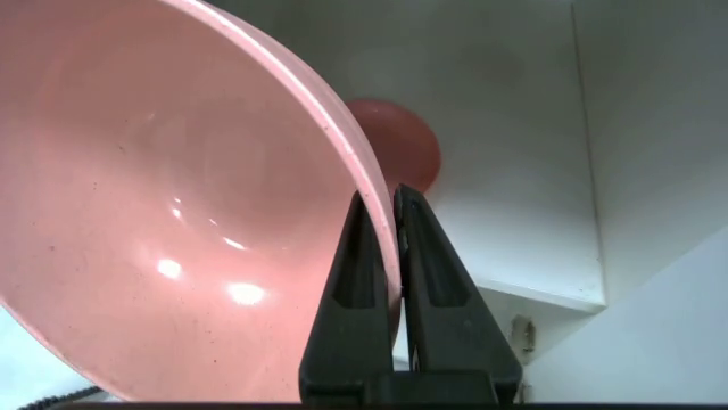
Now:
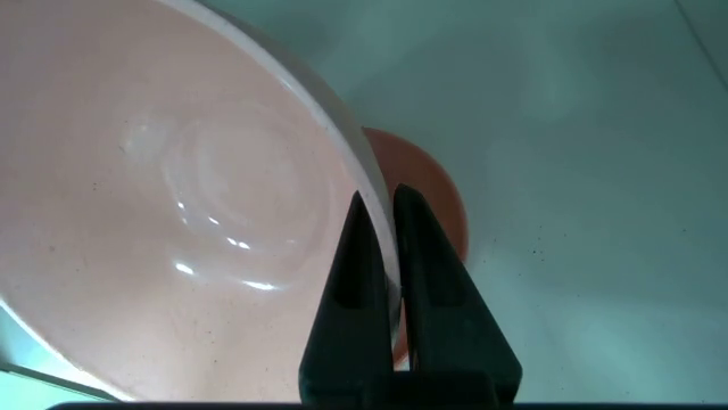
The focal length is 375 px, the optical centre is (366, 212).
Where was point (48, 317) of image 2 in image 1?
moved
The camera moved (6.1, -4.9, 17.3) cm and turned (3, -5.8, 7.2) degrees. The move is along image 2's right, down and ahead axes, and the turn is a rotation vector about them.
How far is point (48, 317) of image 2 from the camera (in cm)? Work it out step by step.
In image 1: it moved, so can't triangulate
Depth by eye ≈ 13.9 cm
